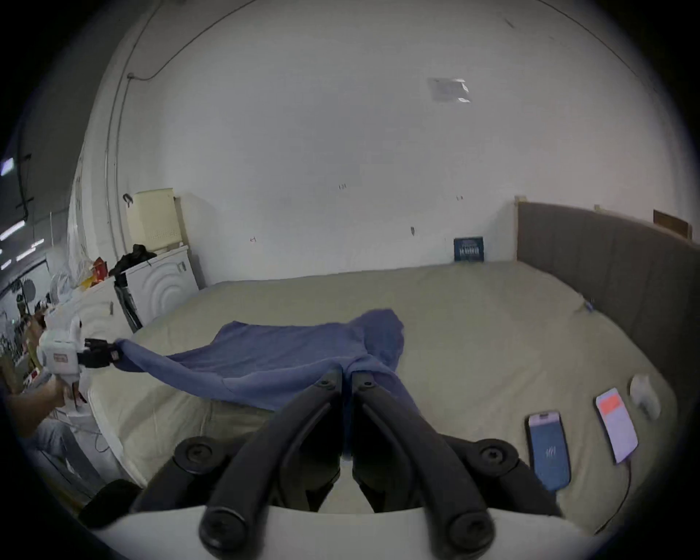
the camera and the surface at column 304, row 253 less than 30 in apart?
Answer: No
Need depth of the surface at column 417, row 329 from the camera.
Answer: 20.5 in
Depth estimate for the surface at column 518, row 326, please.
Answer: 16.3 in
